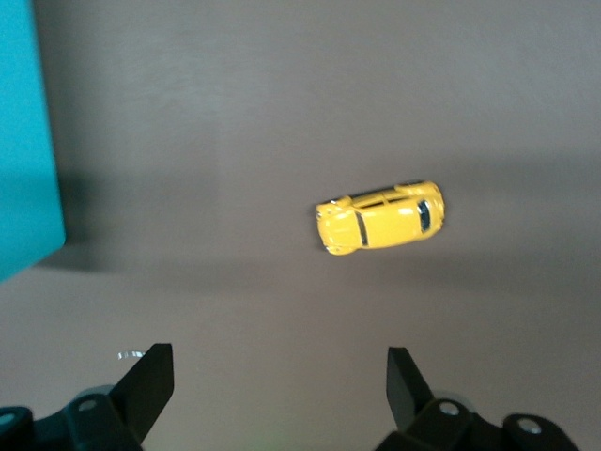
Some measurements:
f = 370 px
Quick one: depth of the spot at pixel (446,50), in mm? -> about 277 millimeters
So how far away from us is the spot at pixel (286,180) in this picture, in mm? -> about 322 millimeters
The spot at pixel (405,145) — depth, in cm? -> about 30.2 centimeters
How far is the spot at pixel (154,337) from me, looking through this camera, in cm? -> about 38.7 centimeters
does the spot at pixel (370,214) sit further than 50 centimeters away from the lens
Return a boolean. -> false
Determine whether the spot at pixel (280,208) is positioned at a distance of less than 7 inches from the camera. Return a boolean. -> false
